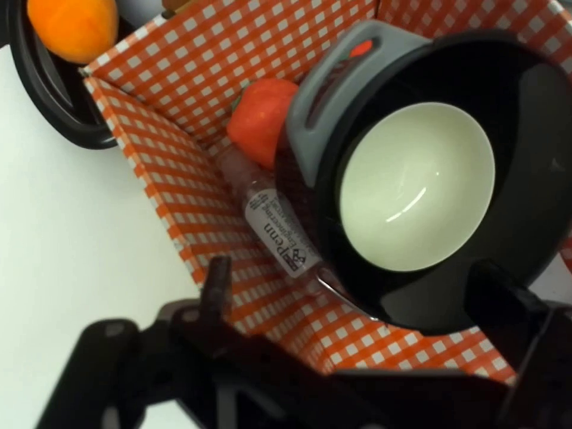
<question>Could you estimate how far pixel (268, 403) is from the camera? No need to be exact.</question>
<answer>8 cm</answer>
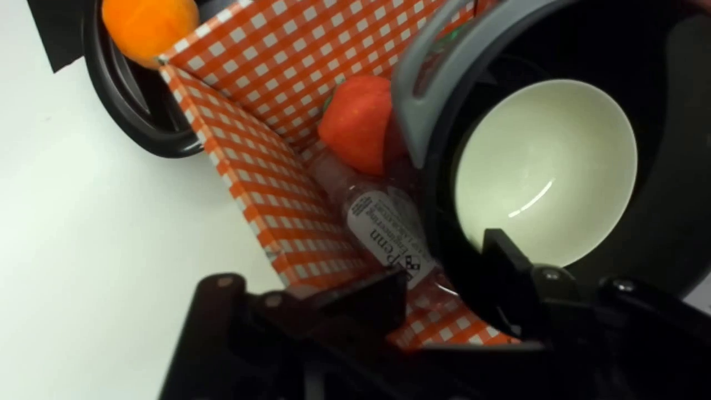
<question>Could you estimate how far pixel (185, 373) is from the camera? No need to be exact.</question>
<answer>8 cm</answer>
